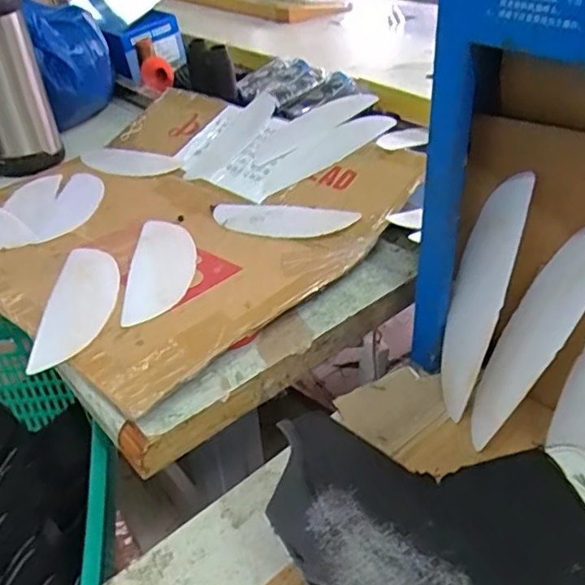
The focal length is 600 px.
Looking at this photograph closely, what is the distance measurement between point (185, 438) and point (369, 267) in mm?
280

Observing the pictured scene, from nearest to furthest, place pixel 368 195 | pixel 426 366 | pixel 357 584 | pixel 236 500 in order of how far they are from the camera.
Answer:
pixel 357 584 → pixel 236 500 → pixel 426 366 → pixel 368 195

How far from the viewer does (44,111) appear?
3.287 feet

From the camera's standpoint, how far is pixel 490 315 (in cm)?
52.7

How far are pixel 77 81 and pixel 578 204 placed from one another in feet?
2.794

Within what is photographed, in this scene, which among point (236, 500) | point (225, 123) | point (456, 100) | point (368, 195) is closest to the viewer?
point (456, 100)

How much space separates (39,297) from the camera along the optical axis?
0.665m

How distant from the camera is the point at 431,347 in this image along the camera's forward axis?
0.612 meters

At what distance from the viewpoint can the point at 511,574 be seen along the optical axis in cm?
34.7

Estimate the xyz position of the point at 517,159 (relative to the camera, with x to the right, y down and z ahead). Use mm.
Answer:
(191, -113, 514)

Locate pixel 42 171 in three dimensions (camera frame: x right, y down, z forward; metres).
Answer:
(-0.386, -0.187, 0.932)

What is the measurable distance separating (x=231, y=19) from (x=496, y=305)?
0.993 metres

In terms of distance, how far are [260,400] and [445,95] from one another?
12.39 inches

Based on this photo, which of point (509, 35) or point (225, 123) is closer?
point (509, 35)

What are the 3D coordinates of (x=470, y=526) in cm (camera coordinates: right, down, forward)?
(11.0, 14.4, 37.2)

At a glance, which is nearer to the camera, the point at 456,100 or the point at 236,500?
the point at 456,100

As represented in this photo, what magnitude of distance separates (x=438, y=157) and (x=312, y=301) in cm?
20.5

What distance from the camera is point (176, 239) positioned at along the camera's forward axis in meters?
0.730

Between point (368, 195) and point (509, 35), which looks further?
point (368, 195)

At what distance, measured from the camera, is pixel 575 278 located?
487 mm

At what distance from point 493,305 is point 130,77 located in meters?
0.958

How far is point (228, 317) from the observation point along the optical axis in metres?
0.594

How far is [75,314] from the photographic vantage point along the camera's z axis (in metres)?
0.604
